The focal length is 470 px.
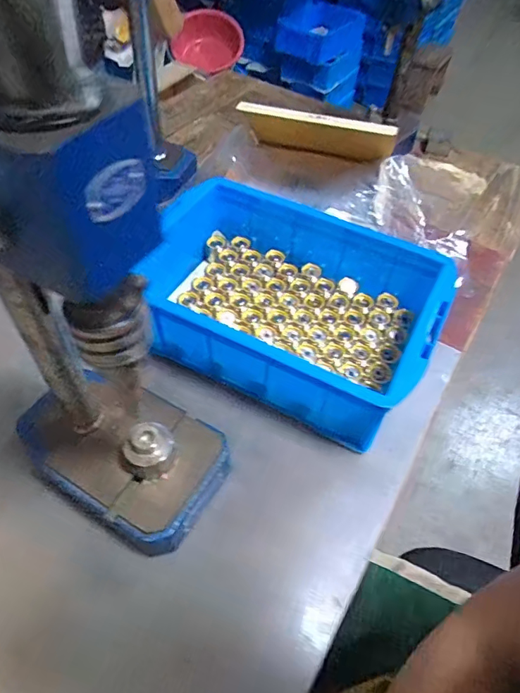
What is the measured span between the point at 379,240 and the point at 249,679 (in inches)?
18.81

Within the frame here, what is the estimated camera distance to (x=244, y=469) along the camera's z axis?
49.9 cm

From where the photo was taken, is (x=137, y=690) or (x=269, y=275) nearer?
(x=137, y=690)

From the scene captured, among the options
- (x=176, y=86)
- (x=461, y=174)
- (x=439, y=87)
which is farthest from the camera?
(x=439, y=87)

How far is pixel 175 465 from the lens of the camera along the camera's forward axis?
0.45m

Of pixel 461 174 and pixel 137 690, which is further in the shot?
pixel 461 174

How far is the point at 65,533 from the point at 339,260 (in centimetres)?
44.8

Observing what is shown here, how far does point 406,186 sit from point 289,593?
0.61 metres

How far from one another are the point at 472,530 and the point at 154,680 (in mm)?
898

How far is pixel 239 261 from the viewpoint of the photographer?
0.64m

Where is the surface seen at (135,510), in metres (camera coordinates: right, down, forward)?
(-0.114, 0.151, 0.428)

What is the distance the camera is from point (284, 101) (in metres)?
1.03

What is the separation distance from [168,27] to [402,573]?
5.626 ft

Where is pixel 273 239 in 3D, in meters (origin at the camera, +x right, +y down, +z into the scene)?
(0.019, -0.150, 0.655)

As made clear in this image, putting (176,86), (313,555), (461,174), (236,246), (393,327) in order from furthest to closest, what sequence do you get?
(176,86) → (461,174) → (236,246) → (393,327) → (313,555)

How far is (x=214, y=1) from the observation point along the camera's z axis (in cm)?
166.1

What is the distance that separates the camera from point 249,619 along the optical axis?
0.43 m

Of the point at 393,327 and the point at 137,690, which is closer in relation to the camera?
the point at 137,690

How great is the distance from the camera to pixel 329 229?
0.59m

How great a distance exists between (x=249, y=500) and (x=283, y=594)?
3.62 inches

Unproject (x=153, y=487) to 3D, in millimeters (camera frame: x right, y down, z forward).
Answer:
(-99, 132, 437)

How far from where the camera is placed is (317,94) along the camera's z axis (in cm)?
193.7

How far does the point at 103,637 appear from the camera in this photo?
0.40 metres
